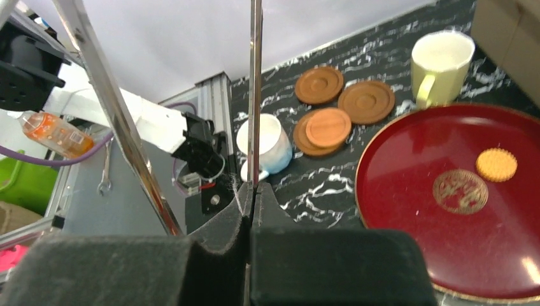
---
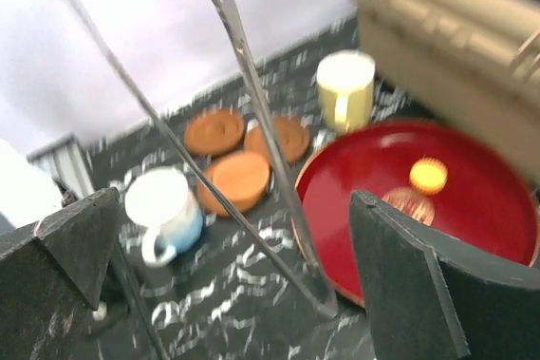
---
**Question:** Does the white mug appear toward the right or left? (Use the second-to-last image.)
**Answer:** right

